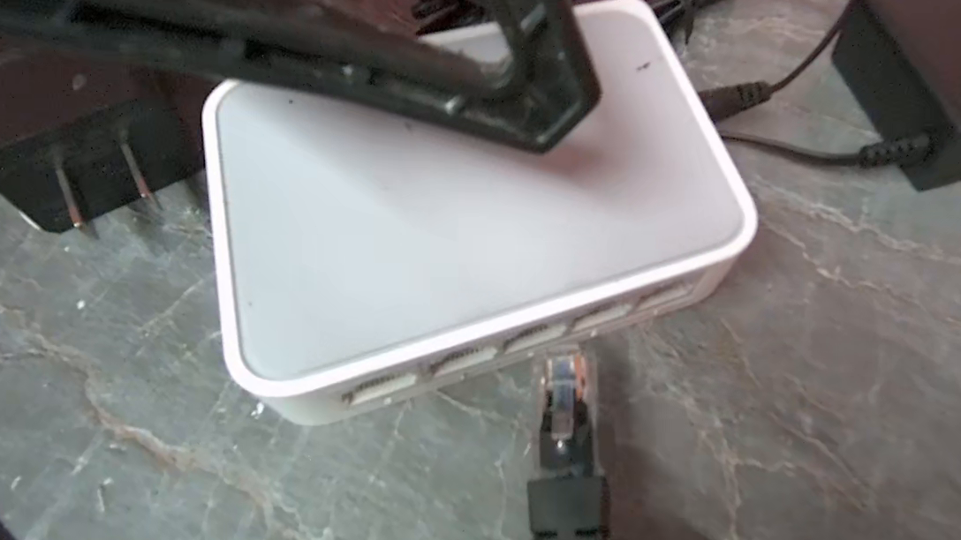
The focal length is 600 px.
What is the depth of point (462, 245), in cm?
11.5
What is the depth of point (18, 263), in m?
0.131
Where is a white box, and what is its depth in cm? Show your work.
Position in the image: (421, 253)
Edges: (216, 265), (727, 154)
Size in the image = √((727 - 216)² + (265 - 154)²) = 523 px
Real size ≈ 10.2 cm
Depth = focal length × real size / size in the image = 600 × 10.2 / 523 = 11.7 cm
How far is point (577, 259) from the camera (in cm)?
11.5
